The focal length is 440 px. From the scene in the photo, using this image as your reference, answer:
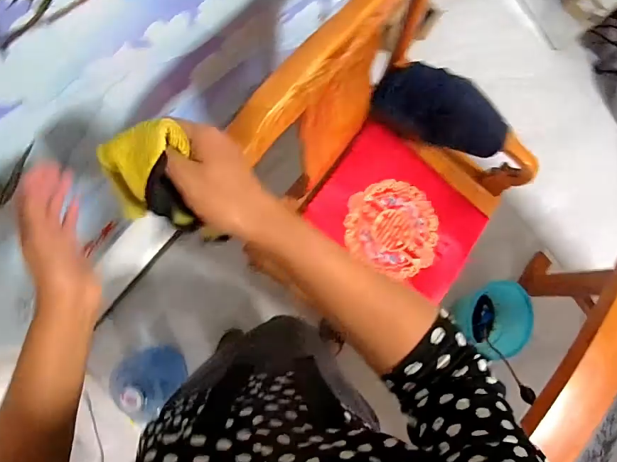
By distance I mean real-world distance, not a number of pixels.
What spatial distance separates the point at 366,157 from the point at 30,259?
83.9cm

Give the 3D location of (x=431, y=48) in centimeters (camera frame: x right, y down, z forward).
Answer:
(44.3, -64.2, 141.3)

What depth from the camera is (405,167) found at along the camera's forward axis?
104.4 centimetres

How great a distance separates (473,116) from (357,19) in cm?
53.1

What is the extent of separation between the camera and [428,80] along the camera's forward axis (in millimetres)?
895

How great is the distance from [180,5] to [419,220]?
30.28 inches

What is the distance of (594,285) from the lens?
36.26 inches

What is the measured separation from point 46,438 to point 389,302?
0.318 metres

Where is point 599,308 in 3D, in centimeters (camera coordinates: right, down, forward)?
(66.6, 18.4, 82.7)

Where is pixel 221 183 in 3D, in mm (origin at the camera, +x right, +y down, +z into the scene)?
(-64, -34, 314)

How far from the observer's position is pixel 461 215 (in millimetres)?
1071

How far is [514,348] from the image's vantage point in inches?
52.60

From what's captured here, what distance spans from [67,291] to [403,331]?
0.918 feet

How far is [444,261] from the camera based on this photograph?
3.481 feet

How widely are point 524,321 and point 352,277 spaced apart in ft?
4.114

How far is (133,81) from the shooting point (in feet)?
1.714

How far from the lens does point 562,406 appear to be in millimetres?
770

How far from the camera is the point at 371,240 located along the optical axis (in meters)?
1.036
